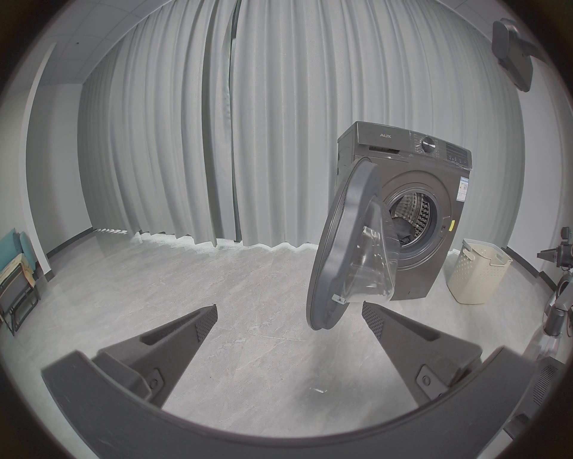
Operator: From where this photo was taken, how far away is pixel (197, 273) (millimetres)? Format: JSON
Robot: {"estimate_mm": 986}
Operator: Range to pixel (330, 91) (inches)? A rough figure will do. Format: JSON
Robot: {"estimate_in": 31}
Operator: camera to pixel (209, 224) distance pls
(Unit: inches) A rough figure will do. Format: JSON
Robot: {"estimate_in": 45}
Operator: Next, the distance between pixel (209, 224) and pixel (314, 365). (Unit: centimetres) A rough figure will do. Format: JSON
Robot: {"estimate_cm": 114}
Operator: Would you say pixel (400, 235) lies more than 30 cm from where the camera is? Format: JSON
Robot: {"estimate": true}
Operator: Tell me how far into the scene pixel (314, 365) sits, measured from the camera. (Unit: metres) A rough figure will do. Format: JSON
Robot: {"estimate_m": 0.48}
